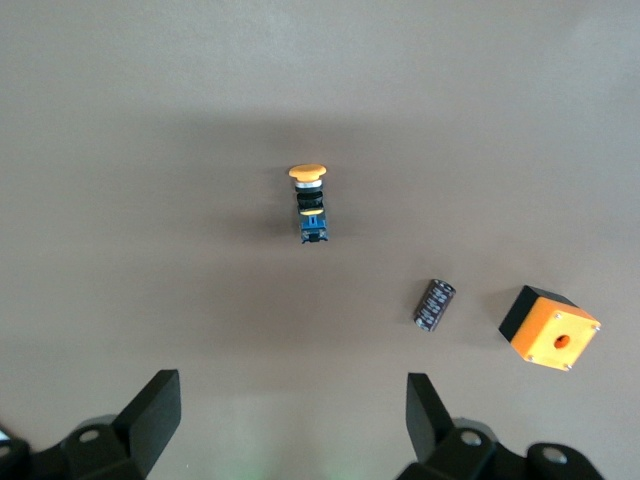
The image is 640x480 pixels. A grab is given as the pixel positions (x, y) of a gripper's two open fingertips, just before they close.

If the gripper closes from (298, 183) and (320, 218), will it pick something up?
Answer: No

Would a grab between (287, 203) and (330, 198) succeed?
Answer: Yes

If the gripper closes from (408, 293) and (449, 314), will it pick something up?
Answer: Yes

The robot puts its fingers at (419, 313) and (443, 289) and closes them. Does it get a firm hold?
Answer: No

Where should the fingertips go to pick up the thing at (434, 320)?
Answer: [[413, 327], [454, 276]]

